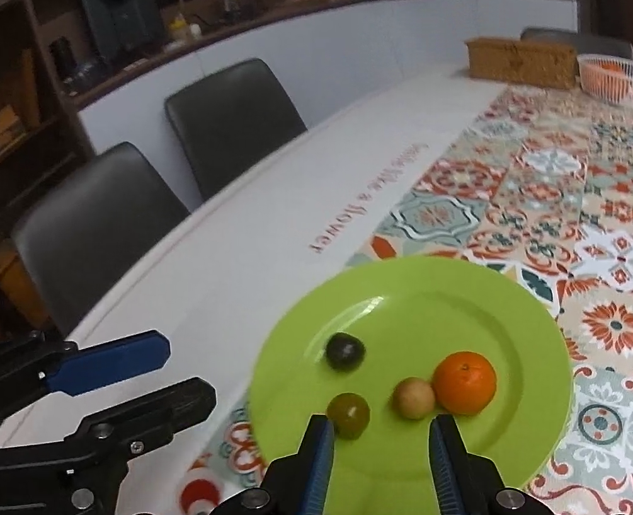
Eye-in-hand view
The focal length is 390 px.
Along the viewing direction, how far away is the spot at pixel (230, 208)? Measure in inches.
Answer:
It's roughly 21.4 in from the lens.
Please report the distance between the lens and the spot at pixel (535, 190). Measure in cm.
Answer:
Around 39.4 cm.
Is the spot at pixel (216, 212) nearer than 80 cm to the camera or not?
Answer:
Yes.
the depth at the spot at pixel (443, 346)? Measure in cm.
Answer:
About 26.0 cm from the camera.
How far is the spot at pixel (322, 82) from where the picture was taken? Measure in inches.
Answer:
54.7 in from the camera.
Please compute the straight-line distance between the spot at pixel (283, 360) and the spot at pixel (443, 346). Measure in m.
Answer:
The distance is about 0.117 m.
